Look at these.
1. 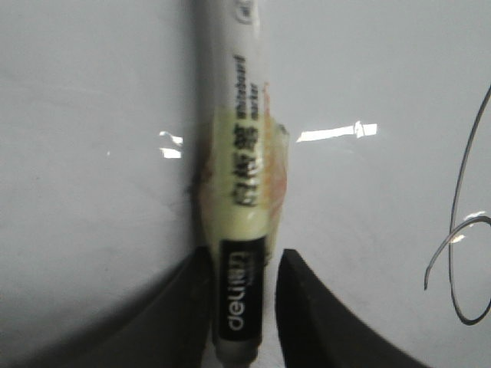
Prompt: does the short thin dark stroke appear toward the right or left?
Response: right

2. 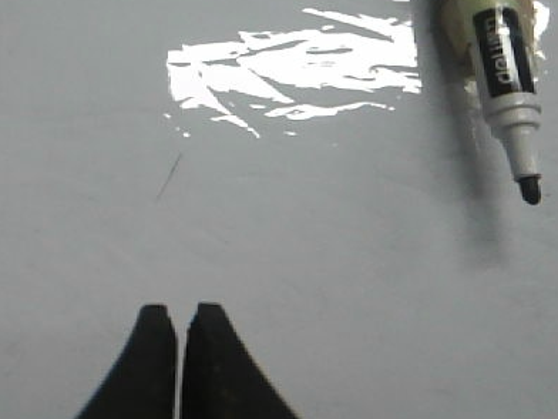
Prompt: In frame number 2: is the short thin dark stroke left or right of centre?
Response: left

